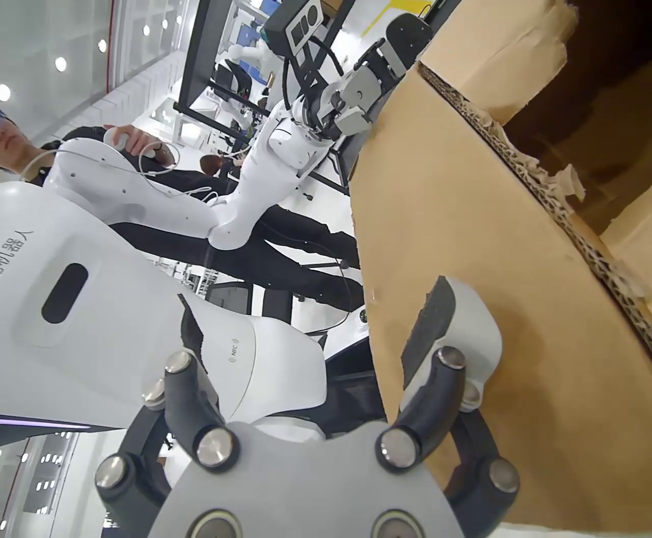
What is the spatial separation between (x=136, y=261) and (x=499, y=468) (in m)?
0.378

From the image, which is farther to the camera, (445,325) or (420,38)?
(420,38)

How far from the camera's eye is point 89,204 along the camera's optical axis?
0.388 metres

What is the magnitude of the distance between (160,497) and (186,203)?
1.811 feet

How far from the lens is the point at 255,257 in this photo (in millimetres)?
968

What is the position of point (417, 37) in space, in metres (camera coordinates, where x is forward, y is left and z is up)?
(0.227, -0.104, 0.238)

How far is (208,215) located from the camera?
552 millimetres

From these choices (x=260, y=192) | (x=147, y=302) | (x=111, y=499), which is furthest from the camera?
(x=260, y=192)

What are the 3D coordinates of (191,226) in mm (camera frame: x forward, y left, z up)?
(540, 277, 98)

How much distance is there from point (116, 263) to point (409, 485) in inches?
13.84

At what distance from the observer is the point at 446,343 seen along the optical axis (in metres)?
0.073

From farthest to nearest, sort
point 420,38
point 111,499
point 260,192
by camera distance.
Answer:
1. point 260,192
2. point 420,38
3. point 111,499

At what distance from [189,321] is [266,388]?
11.36 inches

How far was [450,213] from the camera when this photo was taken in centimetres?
14.6

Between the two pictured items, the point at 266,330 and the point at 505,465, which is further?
the point at 266,330

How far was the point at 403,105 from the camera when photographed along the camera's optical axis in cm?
20.6

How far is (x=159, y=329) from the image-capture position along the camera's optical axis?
0.993 ft

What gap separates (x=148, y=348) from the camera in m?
0.286

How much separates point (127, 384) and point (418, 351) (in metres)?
0.316

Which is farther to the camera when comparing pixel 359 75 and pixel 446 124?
pixel 359 75

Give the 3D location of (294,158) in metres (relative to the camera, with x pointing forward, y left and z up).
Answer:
(0.428, 0.039, 0.198)

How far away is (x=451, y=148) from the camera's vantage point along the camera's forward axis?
0.151 m

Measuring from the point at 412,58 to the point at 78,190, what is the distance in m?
0.500
